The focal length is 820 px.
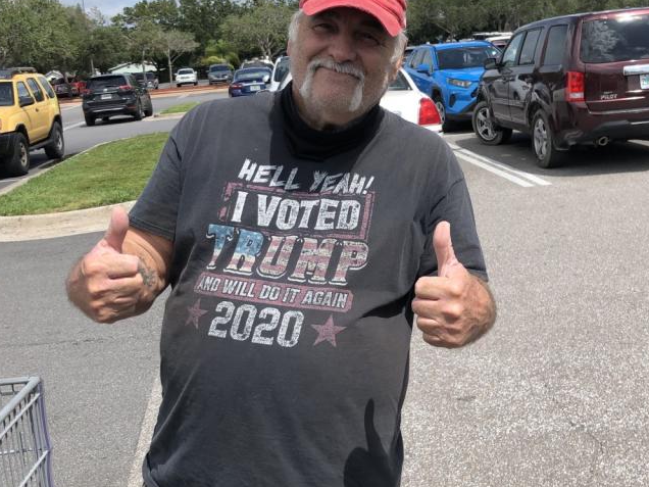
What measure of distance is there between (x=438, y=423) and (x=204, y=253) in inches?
90.1

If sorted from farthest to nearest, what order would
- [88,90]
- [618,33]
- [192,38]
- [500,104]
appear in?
[192,38], [88,90], [500,104], [618,33]

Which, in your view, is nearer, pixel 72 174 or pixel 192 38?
pixel 72 174

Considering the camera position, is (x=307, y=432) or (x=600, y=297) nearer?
(x=307, y=432)

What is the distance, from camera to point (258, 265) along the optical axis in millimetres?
1802

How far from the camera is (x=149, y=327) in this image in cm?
549

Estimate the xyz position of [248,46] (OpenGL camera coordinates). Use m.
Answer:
(-5.96, 15.45, -64.26)

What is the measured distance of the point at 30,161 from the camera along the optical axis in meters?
16.9

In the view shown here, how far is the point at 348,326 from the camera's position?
1.76 m

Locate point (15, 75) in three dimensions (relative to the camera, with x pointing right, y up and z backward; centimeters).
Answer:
(-587, 322, -1596)

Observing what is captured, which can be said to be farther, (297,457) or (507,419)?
(507,419)

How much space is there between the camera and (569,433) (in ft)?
11.8

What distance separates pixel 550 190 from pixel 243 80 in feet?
63.4

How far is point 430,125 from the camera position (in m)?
10.8

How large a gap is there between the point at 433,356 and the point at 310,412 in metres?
2.99

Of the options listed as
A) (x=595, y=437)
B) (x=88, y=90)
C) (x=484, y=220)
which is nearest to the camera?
(x=595, y=437)

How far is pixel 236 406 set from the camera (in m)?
1.77

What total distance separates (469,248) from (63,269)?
19.6 feet

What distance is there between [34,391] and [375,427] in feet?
2.64

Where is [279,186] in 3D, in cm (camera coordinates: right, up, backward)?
(-10, 13, -187)

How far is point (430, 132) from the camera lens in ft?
6.67

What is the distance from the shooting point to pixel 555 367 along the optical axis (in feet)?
14.1

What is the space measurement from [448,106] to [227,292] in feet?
45.1
